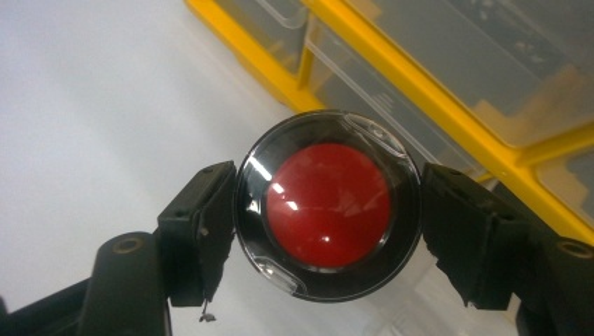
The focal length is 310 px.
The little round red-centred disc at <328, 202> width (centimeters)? Around 3.5 cm, I'd say.
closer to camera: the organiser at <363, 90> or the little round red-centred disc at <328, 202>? The little round red-centred disc is closer.
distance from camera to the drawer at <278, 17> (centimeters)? Approximately 17.0 cm.
